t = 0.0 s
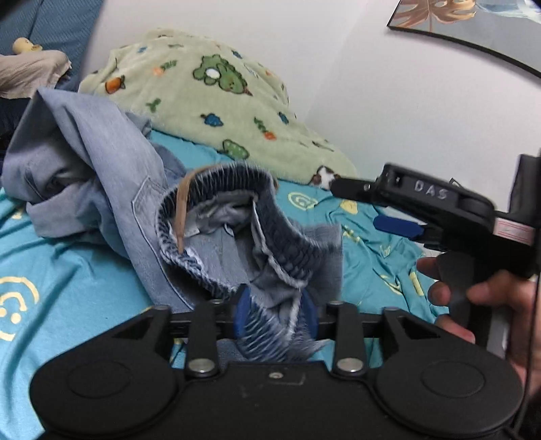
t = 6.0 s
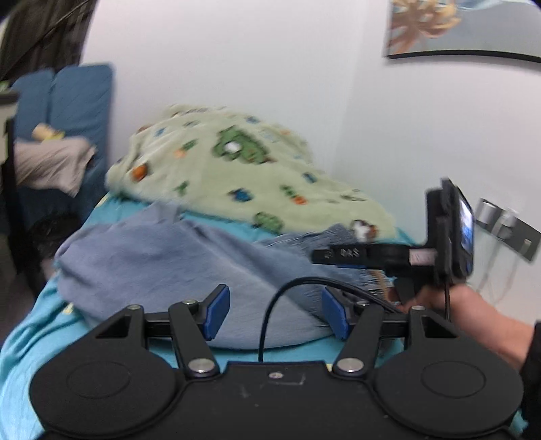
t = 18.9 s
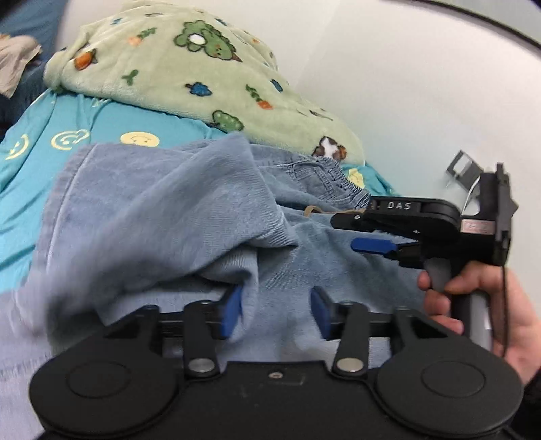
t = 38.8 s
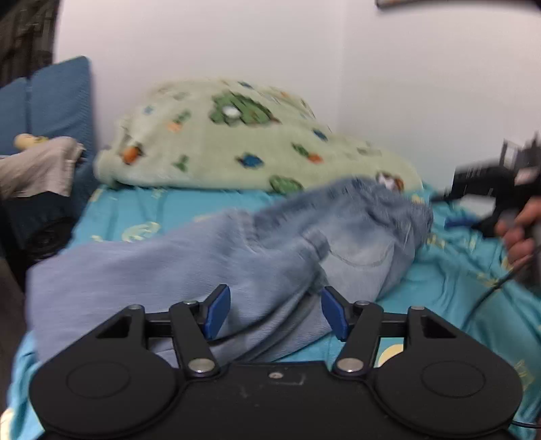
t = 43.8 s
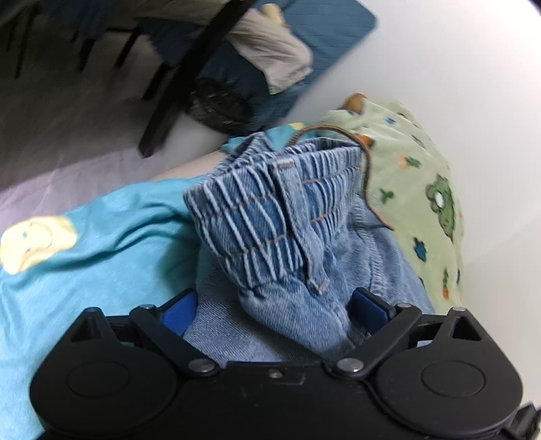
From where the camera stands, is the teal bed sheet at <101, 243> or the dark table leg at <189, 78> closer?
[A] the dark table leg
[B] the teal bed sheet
[B] the teal bed sheet
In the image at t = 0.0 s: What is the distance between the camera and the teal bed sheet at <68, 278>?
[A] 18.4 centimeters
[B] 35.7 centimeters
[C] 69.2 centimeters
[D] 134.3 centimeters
[A] 18.4 centimeters
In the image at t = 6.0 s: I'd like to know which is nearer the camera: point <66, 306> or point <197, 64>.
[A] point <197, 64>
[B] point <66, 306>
[B] point <66, 306>
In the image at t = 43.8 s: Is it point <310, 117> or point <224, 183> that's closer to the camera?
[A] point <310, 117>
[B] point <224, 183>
[B] point <224, 183>
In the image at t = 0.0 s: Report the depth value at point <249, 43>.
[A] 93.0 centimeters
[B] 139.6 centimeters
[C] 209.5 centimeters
[A] 93.0 centimeters
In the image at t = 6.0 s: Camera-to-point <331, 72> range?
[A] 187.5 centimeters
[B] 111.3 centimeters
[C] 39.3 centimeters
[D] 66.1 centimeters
[B] 111.3 centimeters
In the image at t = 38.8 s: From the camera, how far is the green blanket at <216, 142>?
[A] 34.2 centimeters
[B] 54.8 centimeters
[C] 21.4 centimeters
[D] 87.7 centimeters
[B] 54.8 centimeters
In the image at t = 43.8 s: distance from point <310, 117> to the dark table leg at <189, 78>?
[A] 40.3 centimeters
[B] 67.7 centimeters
[B] 67.7 centimeters
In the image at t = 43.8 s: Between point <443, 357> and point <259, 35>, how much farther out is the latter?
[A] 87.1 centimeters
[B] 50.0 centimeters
[B] 50.0 centimeters
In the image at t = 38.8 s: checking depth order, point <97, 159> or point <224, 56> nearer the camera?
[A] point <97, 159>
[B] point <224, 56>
[A] point <97, 159>
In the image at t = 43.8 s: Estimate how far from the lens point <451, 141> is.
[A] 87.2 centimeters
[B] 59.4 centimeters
[A] 87.2 centimeters
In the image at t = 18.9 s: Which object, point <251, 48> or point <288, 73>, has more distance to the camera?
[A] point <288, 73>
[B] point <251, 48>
[A] point <288, 73>
